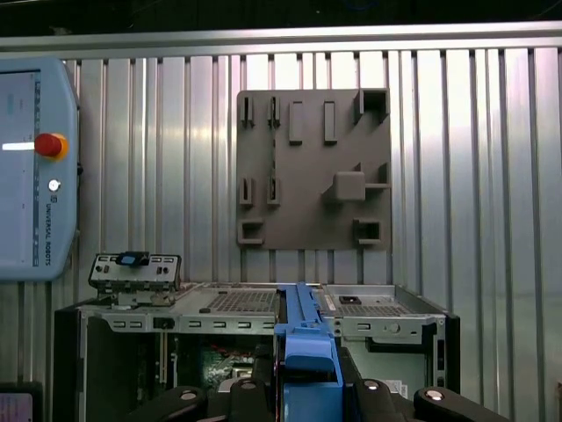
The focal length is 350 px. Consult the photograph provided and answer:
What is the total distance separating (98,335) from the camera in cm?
33.9

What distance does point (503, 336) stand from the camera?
0.47 meters

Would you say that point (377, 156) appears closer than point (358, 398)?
No

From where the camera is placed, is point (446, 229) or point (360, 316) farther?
point (446, 229)

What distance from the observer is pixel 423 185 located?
1.556ft

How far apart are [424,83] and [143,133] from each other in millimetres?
399

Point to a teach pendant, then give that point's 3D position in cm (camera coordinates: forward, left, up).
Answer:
[34, 168], at (45.2, 32.4, 6.2)

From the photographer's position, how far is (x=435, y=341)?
0.30 metres

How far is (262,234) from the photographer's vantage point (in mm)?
456

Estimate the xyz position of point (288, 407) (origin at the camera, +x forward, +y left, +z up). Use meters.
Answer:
(0.111, -0.002, -0.062)

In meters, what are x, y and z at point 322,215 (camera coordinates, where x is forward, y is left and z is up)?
(0.469, -0.056, -0.001)

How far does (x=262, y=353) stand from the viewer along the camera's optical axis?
0.436ft

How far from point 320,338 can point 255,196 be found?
357 mm

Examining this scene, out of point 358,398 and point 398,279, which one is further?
point 398,279

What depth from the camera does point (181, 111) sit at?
0.49 m

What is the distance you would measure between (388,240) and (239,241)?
0.657 ft

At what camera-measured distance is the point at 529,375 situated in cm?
46.1

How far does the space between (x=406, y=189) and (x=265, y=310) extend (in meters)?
0.27
